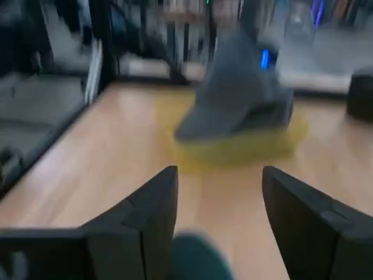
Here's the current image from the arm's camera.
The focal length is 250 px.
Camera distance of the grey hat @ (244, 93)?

The depth is 41.6 cm.

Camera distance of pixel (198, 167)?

The depth is 44.1 cm.

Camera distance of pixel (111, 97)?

The depth is 66.6 cm.

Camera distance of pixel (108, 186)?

The depth is 39.9 cm.

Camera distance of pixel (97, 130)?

The depth is 53.3 cm.

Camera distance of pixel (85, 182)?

The depth is 40.4 cm.

